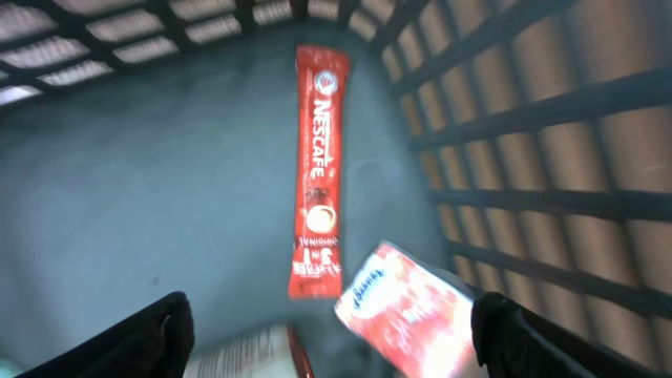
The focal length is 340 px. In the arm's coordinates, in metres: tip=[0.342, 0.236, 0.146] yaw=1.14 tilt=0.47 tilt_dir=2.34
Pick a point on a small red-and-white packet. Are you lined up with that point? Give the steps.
Small red-and-white packet: pixel (402, 309)
Going straight down, the gripper lands at: (299, 239)
Error right in the picture: about 0.055 m
Error up in the picture: about -0.034 m
Picture right, in the arm's axes = (cos(yaw), sin(yaw)) = (cos(1.14), sin(1.14)) = (0.418, 0.909)
Picture up, in the arm's axes = (-sin(yaw), cos(yaw)) = (-0.909, 0.418)
Move = error right * picture right + error up * picture up = 0.055 * (0.418, 0.909) + (-0.034) * (-0.909, 0.418) = (0.054, 0.036) m
Goal = tip + move = (0.342, 0.236) + (0.054, 0.036) = (0.396, 0.272) m
Length of the move = sqrt(0.054^2 + 0.036^2) = 0.065 m
Lined up (within 0.02 m)? 0.065 >= 0.02, so no
